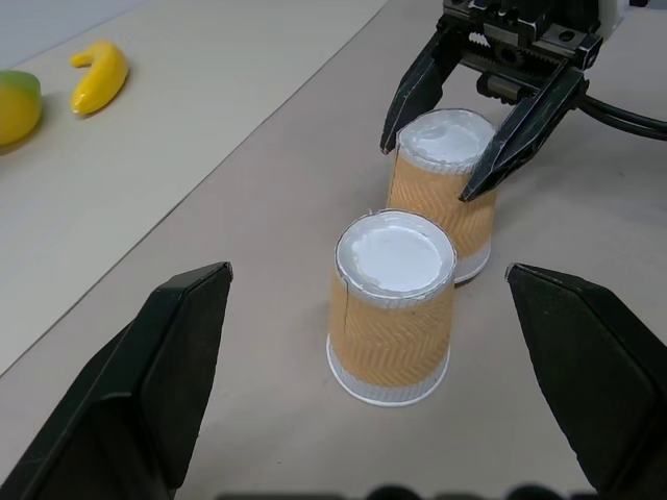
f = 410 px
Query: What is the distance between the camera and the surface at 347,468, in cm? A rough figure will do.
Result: 20 centimetres
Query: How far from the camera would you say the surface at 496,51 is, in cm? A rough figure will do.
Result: 22 centimetres
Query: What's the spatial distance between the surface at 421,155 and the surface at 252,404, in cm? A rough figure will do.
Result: 16 centimetres
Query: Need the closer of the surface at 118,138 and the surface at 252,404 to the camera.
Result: the surface at 252,404
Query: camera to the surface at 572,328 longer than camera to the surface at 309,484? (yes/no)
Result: no
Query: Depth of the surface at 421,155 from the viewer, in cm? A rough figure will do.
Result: 21 centimetres
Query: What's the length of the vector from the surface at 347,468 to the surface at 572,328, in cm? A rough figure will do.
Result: 16 centimetres
